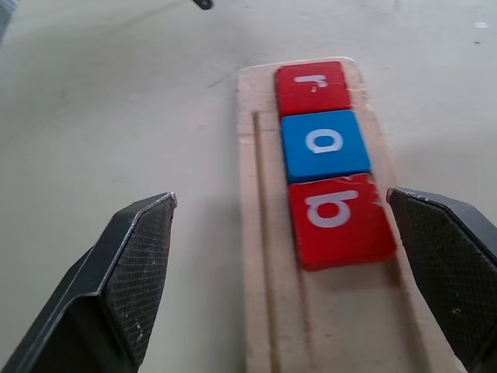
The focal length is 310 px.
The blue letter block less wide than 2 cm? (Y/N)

N.

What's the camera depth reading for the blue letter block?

Roughly 12.3 cm.

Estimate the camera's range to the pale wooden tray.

Roughly 9.8 cm.

